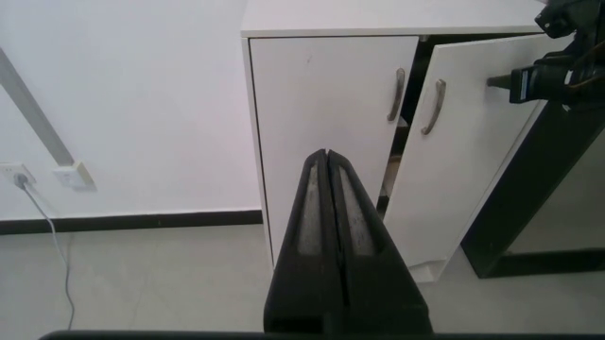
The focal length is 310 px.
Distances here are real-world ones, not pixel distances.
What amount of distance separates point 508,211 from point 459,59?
1.718ft

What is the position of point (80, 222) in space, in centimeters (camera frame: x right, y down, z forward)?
(-72.9, 16.4, 102.7)

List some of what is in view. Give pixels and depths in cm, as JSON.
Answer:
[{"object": "doors", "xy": [430, 170], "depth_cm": 61.2}]

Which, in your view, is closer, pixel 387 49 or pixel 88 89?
pixel 387 49

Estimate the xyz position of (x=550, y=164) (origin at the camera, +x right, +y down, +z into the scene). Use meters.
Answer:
(0.539, -0.018, 0.659)

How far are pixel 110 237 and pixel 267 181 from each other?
2.515 ft

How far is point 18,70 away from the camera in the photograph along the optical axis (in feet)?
2.258

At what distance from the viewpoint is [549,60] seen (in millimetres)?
368

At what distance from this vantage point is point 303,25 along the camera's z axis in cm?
40.8

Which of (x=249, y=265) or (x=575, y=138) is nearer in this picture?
(x=575, y=138)

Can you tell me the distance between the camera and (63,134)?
2.635 ft

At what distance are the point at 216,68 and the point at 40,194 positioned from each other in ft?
2.327

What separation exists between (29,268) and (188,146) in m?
0.669

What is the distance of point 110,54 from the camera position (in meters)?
0.678

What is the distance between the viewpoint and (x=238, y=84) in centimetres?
73.7

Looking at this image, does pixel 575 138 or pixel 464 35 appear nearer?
pixel 464 35

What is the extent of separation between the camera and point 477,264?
0.930 m

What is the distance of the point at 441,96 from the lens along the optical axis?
47.8 centimetres
